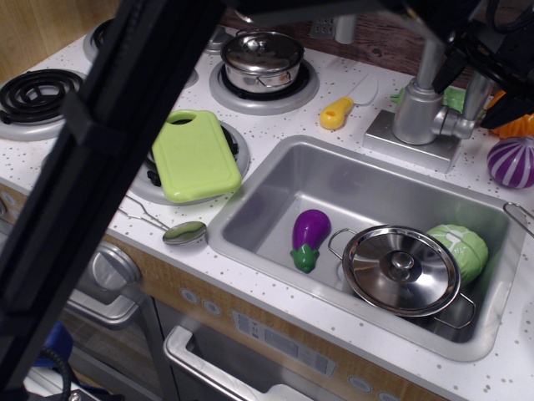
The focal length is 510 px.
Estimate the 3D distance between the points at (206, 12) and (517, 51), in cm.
32.5
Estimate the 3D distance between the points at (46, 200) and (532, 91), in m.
0.394
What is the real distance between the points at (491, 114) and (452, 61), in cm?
7.2
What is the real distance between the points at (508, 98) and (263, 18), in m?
0.363
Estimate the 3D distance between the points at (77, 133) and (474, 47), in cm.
35.9
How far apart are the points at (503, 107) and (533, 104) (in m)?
0.029
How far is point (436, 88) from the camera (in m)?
0.454
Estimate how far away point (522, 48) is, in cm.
38.5
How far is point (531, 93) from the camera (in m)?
0.416
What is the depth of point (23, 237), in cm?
16.6
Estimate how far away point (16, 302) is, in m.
0.166
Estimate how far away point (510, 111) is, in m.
0.430
